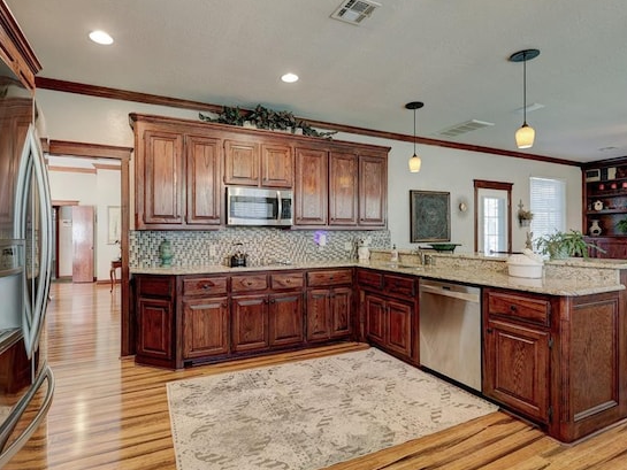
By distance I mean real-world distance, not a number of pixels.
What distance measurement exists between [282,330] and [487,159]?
510 centimetres

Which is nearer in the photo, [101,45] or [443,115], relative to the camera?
[101,45]

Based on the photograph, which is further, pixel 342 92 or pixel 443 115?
pixel 443 115

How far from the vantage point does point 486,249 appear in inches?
269

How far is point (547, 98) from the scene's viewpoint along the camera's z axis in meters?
4.39

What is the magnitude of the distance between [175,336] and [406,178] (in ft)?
13.7

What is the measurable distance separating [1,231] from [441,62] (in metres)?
3.49

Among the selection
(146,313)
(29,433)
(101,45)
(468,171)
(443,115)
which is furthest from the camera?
(468,171)

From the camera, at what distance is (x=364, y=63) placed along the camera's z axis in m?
3.42

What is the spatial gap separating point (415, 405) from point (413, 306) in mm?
1015

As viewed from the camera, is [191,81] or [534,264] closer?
[534,264]

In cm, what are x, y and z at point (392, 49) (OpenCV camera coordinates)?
(66, -155, 316)

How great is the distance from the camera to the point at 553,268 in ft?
10.1

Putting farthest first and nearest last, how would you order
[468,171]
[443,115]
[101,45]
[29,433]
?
[468,171] → [443,115] → [101,45] → [29,433]

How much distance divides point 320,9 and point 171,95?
2223 mm

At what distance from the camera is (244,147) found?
4230 millimetres

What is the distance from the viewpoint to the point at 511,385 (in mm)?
2716

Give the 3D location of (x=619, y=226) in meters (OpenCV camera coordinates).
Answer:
(6.23, -0.16, 7.95)

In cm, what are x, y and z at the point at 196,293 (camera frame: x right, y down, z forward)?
(-117, 58, 361)

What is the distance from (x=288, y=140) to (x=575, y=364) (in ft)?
11.3

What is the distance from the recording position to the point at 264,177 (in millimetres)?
4338

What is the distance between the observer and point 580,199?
835cm

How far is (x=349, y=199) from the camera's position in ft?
16.2
